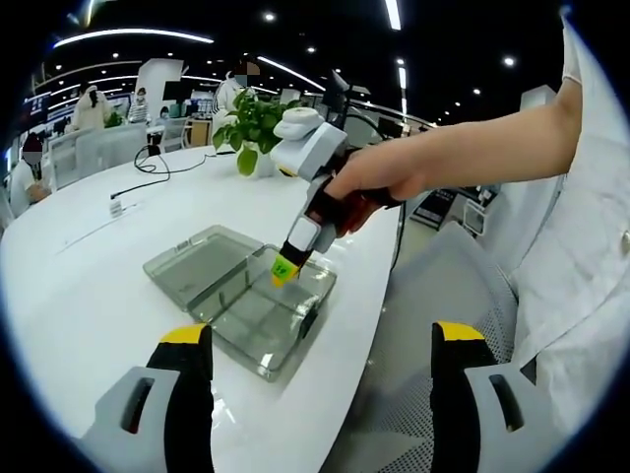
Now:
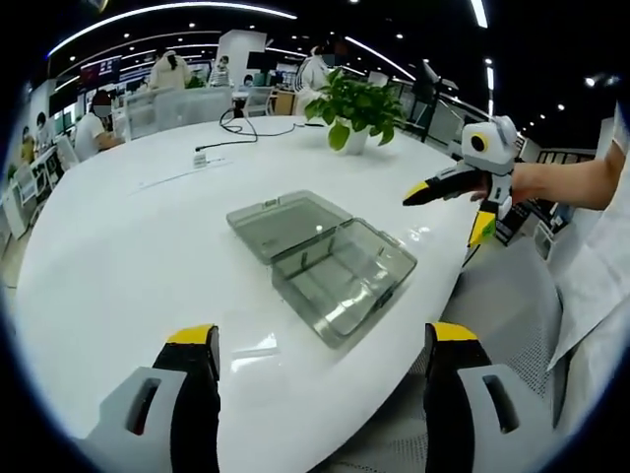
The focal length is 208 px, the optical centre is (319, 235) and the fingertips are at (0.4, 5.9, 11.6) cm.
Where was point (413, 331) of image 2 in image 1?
[351, 348]
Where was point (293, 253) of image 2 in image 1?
[210, 294]
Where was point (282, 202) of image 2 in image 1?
[193, 242]
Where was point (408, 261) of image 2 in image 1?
[328, 277]
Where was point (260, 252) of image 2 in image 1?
[178, 299]
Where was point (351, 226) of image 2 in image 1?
[264, 253]
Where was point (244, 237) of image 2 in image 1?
[162, 286]
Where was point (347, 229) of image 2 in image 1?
[261, 257]
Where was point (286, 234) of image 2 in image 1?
[202, 275]
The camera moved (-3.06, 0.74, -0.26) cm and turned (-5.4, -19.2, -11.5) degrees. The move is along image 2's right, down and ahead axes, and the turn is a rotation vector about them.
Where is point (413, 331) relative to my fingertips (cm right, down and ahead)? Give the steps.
Match in image 1: (351, 348)
Lens distortion: too large to triangulate
Estimated depth ~ 23.2 cm
Right of the camera ~ 12.4 cm
Down from the camera ~ 12.6 cm
Offset = (right, down, depth) - fingertips = (12.4, 12.6, 23.2) - (0.4, 5.9, 11.6) = (12.0, 6.7, 11.6) cm
Would closing now pinch that exact spot? no
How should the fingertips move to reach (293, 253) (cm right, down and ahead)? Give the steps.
Match in image 1: (210, 294)
Lens distortion: too large to triangulate
Estimated depth ~ 25.3 cm
Right of the camera = (x - centre x) * depth / focal length = (293 - 319) * 25.3 / 208 = -3.2 cm
Down from the camera = (y - centre y) * depth / focal length = (253 - 235) * 25.3 / 208 = 2.2 cm
Offset = (right, down, depth) - fingertips = (-3.2, 2.2, 25.3) - (0.4, 5.9, 11.6) = (-3.6, -3.7, 13.7) cm
Would closing now pinch that exact spot? no
